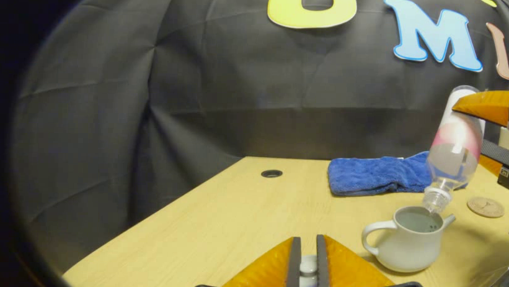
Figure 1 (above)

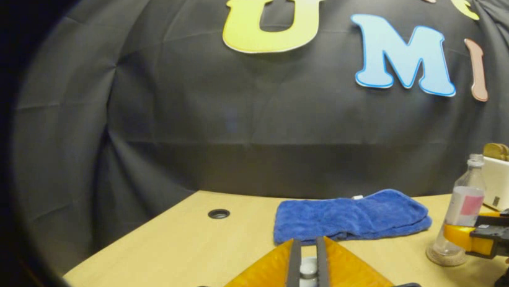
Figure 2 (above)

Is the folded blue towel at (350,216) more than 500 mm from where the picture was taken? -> no
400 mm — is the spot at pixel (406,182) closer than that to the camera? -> no
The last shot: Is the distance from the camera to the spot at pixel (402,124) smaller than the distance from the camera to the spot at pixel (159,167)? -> yes
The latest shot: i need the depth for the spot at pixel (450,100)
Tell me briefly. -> Looks like 413 mm.
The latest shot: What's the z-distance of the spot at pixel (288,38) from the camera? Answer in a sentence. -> It's 535 mm away.
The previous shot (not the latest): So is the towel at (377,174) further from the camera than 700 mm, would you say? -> no
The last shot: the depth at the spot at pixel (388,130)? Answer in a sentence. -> The spot at pixel (388,130) sits about 497 mm away.
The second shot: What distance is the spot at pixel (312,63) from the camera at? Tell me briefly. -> Estimated at 538 mm.
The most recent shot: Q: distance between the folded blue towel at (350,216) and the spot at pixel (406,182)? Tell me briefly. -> About 325 mm.
